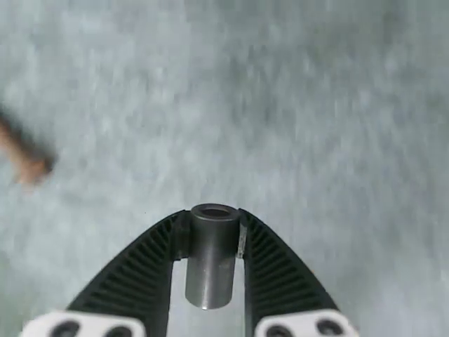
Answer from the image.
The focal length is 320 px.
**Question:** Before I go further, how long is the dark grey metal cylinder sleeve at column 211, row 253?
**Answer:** about 1.6 inches

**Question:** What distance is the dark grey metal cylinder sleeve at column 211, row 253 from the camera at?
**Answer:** about 4.6 inches

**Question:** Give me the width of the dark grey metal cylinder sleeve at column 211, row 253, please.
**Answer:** about 0.7 inches

